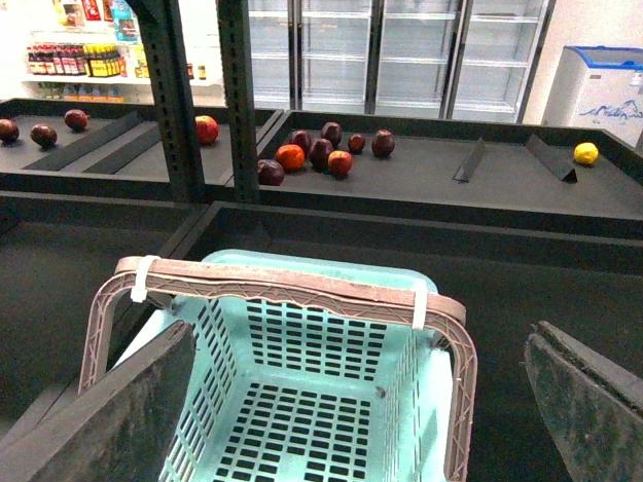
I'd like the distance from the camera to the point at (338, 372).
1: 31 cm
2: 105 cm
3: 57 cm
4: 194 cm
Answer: 3: 57 cm
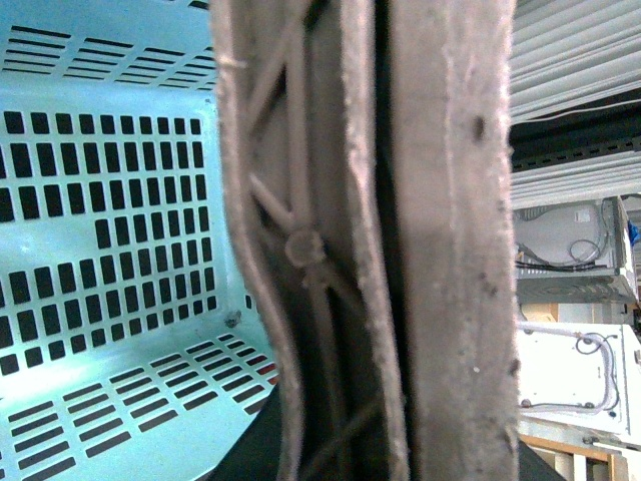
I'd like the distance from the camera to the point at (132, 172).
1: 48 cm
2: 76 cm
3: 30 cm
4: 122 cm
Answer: 3: 30 cm
